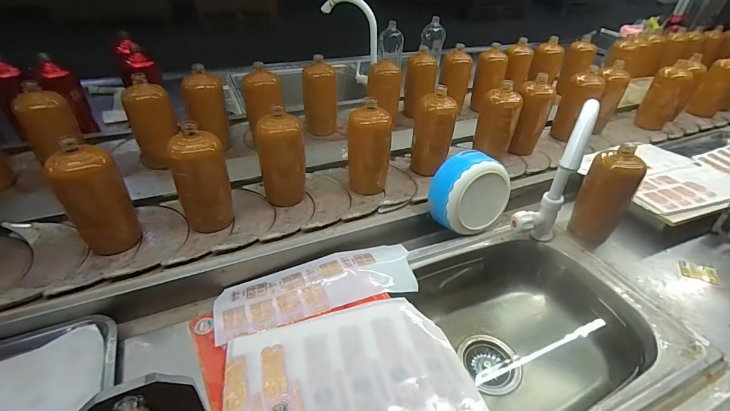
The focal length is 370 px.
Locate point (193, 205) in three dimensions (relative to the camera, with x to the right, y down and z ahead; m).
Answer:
(-0.289, -0.001, 0.620)

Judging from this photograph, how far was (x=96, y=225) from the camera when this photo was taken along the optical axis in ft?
1.868

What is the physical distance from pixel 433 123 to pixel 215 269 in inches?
19.65

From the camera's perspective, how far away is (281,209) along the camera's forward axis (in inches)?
28.51

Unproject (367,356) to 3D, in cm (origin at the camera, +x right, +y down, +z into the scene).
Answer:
(0.4, 20.0, 48.7)

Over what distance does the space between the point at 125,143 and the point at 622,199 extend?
110.1 centimetres

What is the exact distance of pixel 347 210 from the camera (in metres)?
0.726

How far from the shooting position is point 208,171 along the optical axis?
60.6 centimetres

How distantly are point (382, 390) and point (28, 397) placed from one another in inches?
16.68

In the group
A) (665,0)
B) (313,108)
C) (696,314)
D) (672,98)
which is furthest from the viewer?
(665,0)

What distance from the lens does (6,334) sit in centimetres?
49.0

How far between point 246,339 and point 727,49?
2.138m

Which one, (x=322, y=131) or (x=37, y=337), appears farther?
(x=322, y=131)

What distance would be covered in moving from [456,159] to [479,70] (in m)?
0.570

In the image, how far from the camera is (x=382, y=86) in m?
0.946

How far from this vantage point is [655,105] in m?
1.082

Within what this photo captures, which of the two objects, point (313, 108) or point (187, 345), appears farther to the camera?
point (313, 108)

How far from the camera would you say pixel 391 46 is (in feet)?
4.539

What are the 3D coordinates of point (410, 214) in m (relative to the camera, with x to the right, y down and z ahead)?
(0.087, 0.018, 0.703)

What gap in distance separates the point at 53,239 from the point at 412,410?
2.129 feet

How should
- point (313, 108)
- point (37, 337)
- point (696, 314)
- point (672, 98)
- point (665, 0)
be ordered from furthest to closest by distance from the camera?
1. point (665, 0)
2. point (672, 98)
3. point (313, 108)
4. point (696, 314)
5. point (37, 337)

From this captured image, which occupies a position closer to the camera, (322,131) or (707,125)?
(322,131)

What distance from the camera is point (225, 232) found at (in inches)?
25.96
